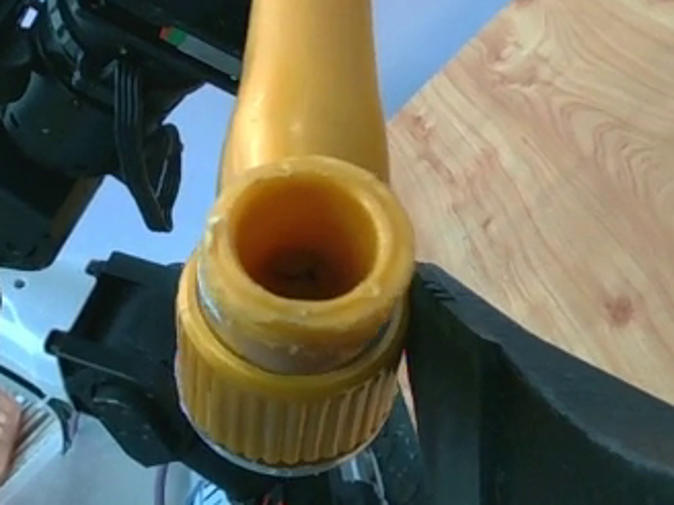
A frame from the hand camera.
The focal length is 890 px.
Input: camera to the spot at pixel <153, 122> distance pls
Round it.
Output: About 28 centimeters
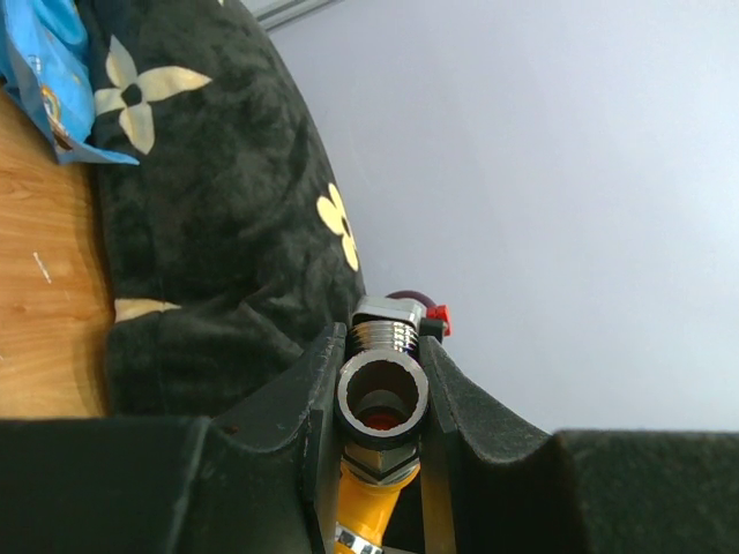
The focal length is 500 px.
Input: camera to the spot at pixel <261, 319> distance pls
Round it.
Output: About 44 centimeters
